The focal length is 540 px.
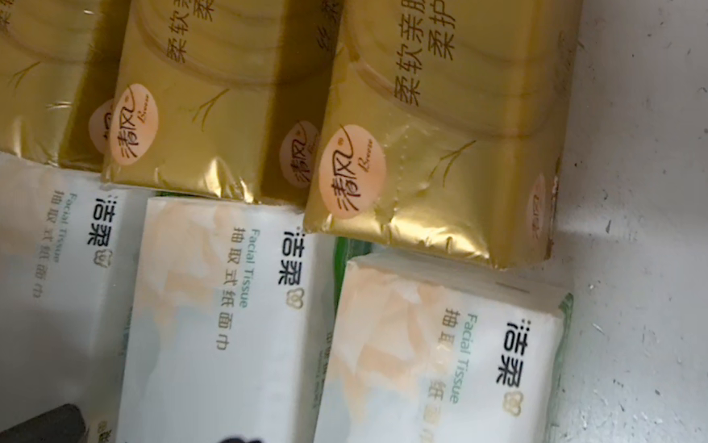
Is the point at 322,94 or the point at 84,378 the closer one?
the point at 322,94

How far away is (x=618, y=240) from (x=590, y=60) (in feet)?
0.26

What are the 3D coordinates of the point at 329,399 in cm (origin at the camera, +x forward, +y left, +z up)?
(23.3, 0.6, -6.4)

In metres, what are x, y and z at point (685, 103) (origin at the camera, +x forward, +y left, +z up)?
(0.208, -0.145, 0.048)

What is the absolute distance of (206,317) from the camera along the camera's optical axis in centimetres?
26.4

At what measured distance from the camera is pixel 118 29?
28.0 centimetres

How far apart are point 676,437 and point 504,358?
0.09 metres

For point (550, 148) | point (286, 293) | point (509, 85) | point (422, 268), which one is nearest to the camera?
point (509, 85)

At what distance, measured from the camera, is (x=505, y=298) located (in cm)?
20.3

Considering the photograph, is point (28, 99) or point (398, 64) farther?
point (28, 99)

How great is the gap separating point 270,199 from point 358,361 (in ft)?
0.23

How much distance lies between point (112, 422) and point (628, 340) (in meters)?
0.25

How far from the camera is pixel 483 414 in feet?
0.66

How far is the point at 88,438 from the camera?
303mm

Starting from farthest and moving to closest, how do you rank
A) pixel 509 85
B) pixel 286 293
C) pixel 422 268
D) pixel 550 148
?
pixel 286 293 → pixel 422 268 → pixel 550 148 → pixel 509 85

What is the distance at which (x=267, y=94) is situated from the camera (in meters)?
0.23

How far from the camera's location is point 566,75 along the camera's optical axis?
0.709 feet

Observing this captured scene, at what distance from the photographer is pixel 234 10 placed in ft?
0.77

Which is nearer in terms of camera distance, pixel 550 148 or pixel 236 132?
pixel 550 148

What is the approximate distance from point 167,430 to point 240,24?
6.40 inches

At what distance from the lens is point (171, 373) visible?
10.70 inches

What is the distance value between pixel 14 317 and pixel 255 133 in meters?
0.16

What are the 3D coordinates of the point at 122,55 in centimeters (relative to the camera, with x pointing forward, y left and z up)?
(27.0, 9.6, 6.9)
